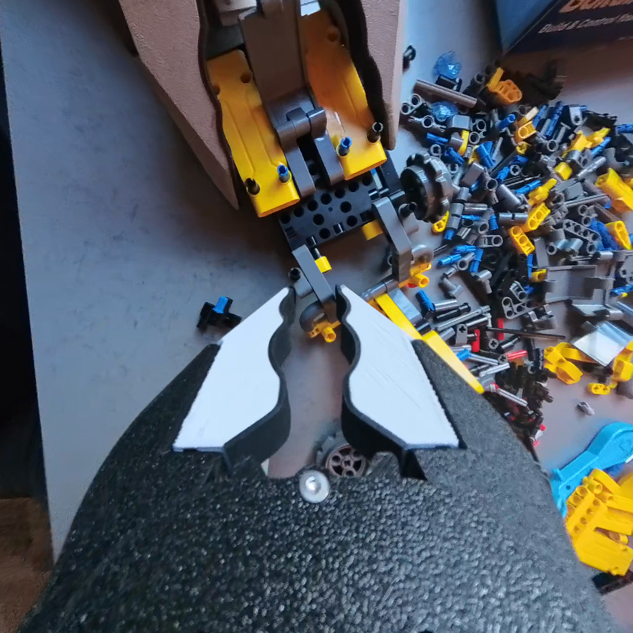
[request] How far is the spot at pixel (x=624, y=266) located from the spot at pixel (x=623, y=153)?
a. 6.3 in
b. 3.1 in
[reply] b. 3.1 in
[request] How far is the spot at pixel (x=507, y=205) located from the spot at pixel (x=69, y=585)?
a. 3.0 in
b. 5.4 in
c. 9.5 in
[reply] c. 9.5 in
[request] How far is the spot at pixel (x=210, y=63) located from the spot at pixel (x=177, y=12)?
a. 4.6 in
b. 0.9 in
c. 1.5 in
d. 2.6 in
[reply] c. 1.5 in
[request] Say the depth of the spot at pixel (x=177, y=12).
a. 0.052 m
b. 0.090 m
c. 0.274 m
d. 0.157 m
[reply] b. 0.090 m
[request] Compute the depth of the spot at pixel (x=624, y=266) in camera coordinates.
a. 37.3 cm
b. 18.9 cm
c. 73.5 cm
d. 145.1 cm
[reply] b. 18.9 cm
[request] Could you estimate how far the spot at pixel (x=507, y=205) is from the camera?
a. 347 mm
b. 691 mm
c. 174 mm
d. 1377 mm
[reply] c. 174 mm
